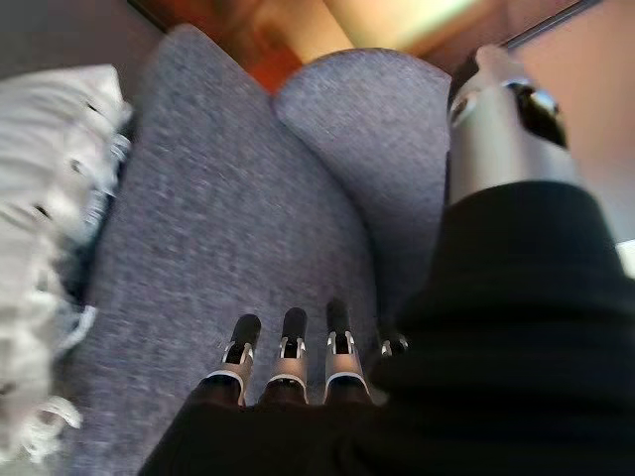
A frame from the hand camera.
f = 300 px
(1) At which pixel can you see any seat, and how far away, in millimetres?
Solution: (228, 218), 415 millimetres
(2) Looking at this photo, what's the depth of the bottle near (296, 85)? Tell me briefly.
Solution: I don't see the bottle anywhere in the frame.
(3) In this picture, how far from the camera is the cushion near (49, 247)? Answer in a sentence.
Solution: The cushion near (49, 247) lies at roughly 290 millimetres from the camera.
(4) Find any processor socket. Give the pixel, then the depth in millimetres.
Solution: I can't tell, because I don't see any processor socket.
